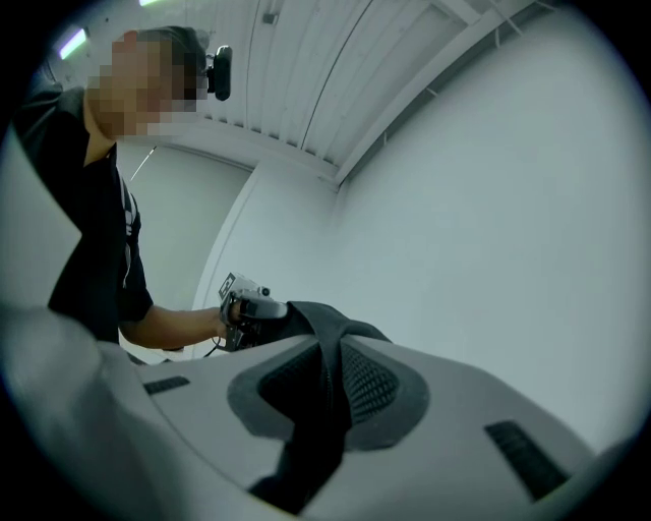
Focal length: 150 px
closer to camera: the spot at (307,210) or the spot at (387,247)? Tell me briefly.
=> Going with the spot at (387,247).
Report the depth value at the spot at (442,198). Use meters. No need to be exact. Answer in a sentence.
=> I'd estimate 0.5 m.
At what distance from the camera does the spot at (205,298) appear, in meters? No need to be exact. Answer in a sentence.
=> It's roughly 1.1 m from the lens.
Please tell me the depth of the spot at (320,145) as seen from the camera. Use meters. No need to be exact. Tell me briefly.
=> 1.5 m or so.
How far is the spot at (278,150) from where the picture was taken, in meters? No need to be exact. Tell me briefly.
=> Roughly 1.5 m from the viewpoint.
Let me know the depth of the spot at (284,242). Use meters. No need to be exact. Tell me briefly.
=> Roughly 1.5 m.
